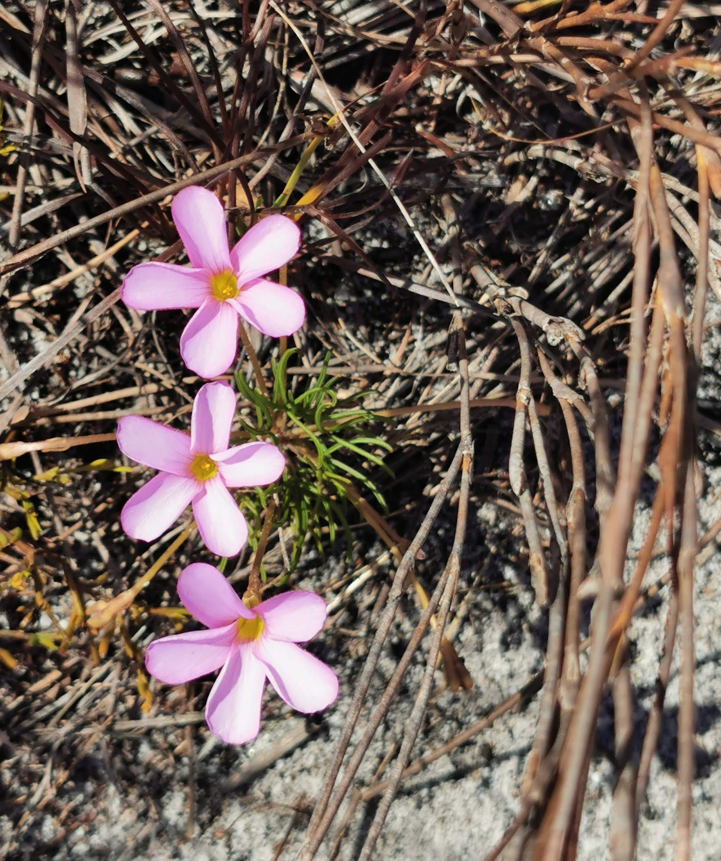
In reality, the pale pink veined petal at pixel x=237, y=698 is 1.0 centimetres wide.
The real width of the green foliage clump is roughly 3.2 centimetres.
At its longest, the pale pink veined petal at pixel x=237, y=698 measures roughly 1.8 centimetres.
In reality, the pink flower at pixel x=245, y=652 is 3.4 centimetres wide.
